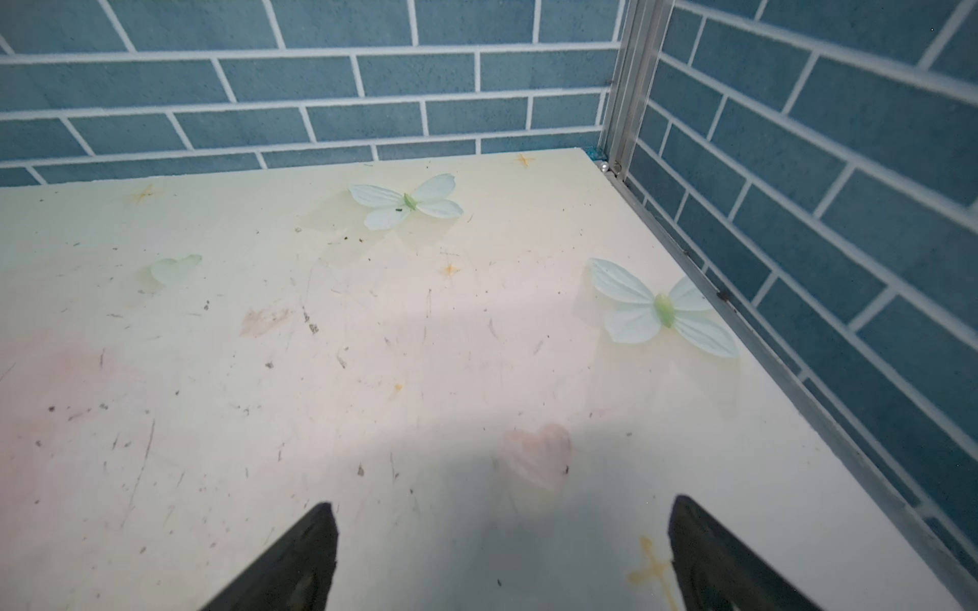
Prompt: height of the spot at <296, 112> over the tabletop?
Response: 1.6 in.

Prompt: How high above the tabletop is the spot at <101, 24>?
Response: 4.3 in.

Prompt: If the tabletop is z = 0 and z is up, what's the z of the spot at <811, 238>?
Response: 1.5 in.

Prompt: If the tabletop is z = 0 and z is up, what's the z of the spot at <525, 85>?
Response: 2.3 in.

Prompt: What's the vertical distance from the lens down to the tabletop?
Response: 6.9 in.

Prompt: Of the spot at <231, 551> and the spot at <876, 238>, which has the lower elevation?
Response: The spot at <231, 551>.

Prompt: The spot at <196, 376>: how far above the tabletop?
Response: 0.0 in.

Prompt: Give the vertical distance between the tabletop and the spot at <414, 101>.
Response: 1.9 in.

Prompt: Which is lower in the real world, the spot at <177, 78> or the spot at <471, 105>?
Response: The spot at <471, 105>.

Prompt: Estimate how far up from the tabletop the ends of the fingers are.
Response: 2.8 in.

